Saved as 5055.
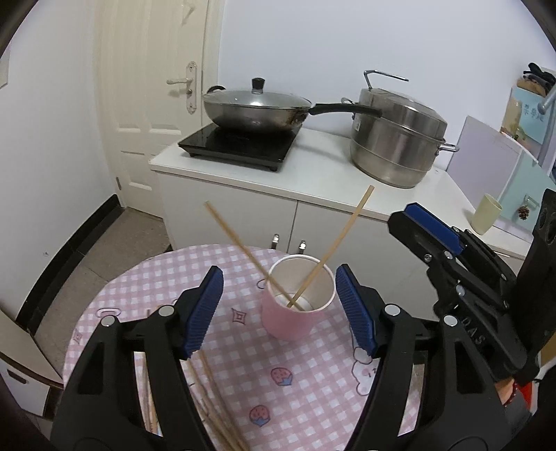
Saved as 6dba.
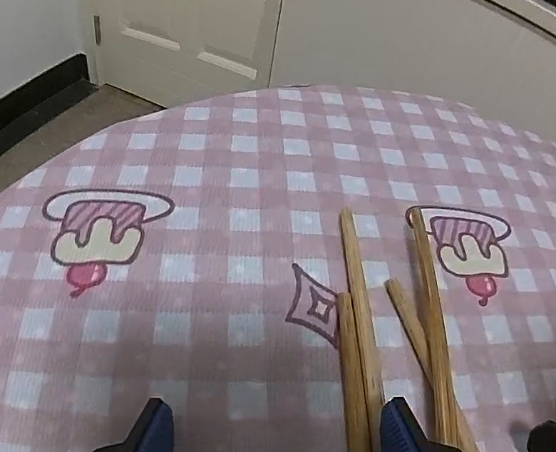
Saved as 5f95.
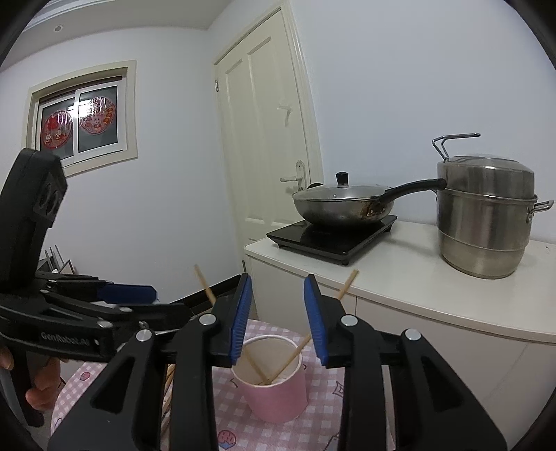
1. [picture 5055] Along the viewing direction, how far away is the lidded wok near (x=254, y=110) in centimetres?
45.7 centimetres.
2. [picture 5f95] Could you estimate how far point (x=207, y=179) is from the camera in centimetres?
162.3 centimetres.
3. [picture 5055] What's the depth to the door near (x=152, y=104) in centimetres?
87.2 centimetres.
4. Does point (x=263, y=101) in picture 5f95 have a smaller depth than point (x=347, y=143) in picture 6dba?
No.
